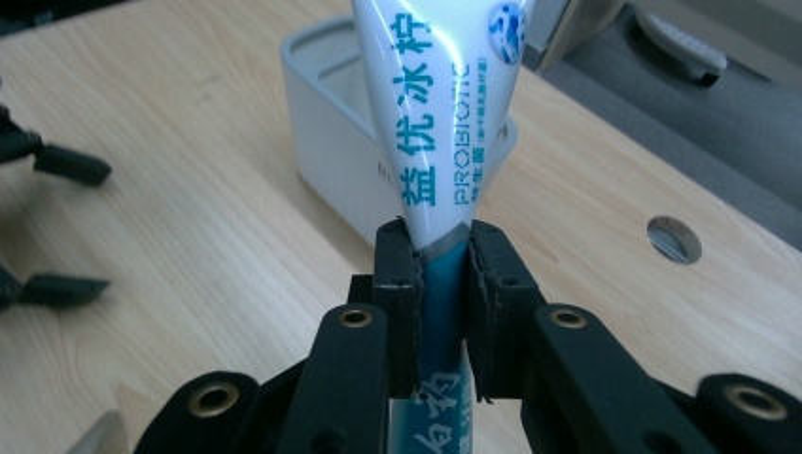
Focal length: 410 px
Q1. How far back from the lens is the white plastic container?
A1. Approximately 26.0 cm.

